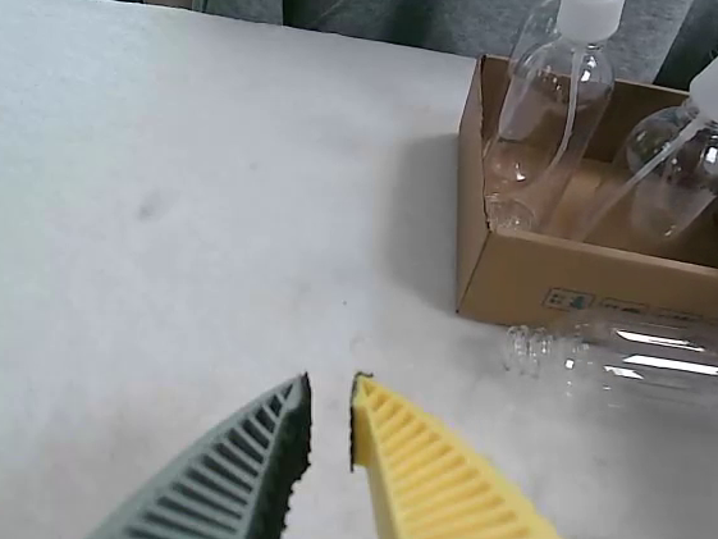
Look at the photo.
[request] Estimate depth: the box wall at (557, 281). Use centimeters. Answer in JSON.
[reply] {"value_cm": 23.2}
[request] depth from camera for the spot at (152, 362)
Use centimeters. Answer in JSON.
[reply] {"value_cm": 22.2}
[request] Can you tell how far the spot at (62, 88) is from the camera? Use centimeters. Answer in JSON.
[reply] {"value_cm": 33.8}
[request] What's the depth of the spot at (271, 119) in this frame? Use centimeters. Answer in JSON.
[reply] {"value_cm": 34.5}
